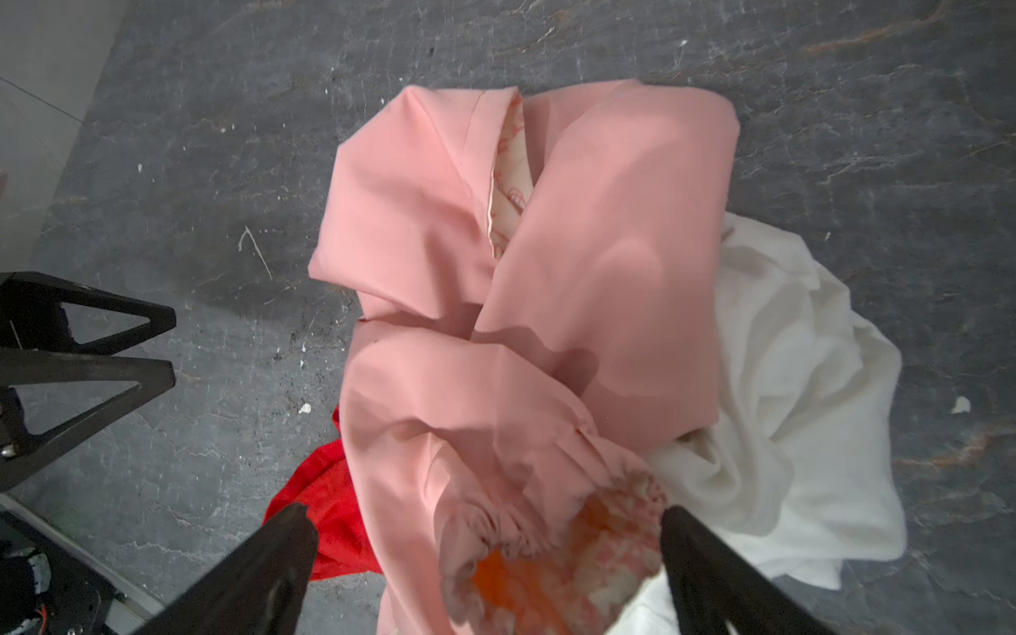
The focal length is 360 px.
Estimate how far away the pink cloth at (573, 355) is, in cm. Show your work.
True size ≈ 16.4 cm
Edge pixels: (348, 362), (718, 351)
Apparent size = sqrt((718 - 348)^2 + (362 - 351)^2) = 370 px
Depth = focal length * true size / apparent size = 360 * 16.4 / 370 = 16.0 cm
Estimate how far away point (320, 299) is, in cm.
33.3
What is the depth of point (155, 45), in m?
0.469
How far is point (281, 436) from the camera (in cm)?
32.0
